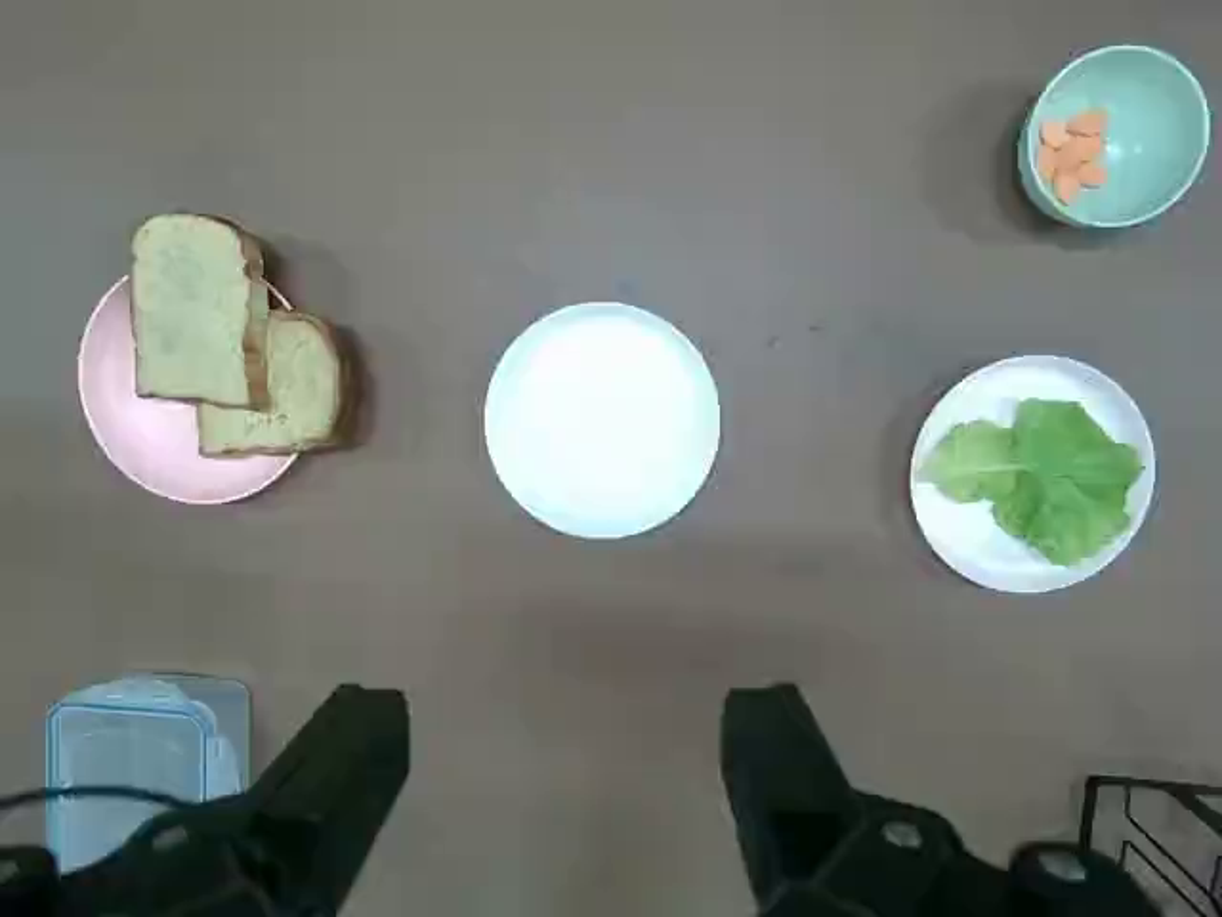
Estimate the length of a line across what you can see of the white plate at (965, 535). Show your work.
Real span ≈ 18.6 cm
Edge pixels: (1032, 356), (1032, 591)
Span in the image = 591 - 356 = 235 px
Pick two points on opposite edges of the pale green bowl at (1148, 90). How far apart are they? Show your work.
Real span ≈ 12.3 cm
Edge pixels: (1114, 46), (1114, 228)
Span in the image = 228 - 46 = 182 px
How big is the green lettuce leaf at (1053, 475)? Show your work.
Real span ≈ 14.2 cm
Edge pixels: (969, 423), (1128, 522)
Span in the image = sqrt((1128 - 969)^2 + (522 - 423)^2) = 187 px
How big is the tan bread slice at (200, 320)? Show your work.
Real span ≈ 13.7 cm
Edge pixels: (200, 216), (200, 400)
Span in the image = 400 - 216 = 184 px
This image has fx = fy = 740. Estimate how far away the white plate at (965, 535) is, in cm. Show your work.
Distance from the camera = focal length * real span / span in the image = 740 * 18.6 / 235 = 58.6 cm
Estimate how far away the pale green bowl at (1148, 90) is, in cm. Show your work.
Distance from the camera = focal length * real span / span in the image = 740 * 12.3 / 182 = 50.0 cm
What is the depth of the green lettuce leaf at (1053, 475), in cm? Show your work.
Distance from the camera = focal length * real span / span in the image = 740 * 14.2 / 187 = 56.2 cm
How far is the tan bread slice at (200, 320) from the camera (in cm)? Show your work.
Distance from the camera = focal length * real span / span in the image = 740 * 13.7 / 184 = 55.1 cm
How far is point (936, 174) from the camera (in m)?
0.57
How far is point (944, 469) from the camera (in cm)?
57.5
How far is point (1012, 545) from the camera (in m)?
0.59
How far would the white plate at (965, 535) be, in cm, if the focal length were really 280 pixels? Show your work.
Distance from the camera = focal length * real span / span in the image = 280 * 18.6 / 235 = 22.2 cm
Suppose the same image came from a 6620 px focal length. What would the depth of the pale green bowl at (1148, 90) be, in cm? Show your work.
Distance from the camera = focal length * real span / span in the image = 6620 * 12.3 / 182 = 447.4 cm
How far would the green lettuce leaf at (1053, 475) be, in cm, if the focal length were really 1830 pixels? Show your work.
Distance from the camera = focal length * real span / span in the image = 1830 * 14.2 / 187 = 139.0 cm
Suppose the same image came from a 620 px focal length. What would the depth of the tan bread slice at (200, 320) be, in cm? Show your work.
Distance from the camera = focal length * real span / span in the image = 620 * 13.7 / 184 = 46.2 cm
